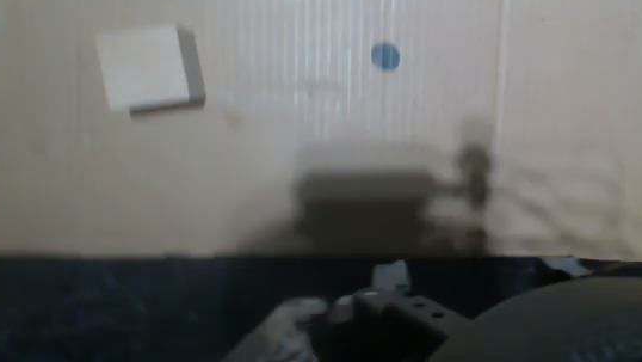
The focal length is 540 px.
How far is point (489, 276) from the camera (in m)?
0.434
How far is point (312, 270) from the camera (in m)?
0.420
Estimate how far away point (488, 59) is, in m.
0.410
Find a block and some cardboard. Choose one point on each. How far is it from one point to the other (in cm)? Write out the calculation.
Block: pixel (148, 55), depth ≈ 34.0 cm
Cardboard: pixel (528, 17), depth ≈ 40.9 cm
Offset in the image plane ≈ 26.0 cm
Depth offset = 40.9 − 34.0 = 6.9 cm
Straight-line distance = √(offset in the image plane² + depth offset²) = √(26.0² + 6.9²) = 26.9 cm
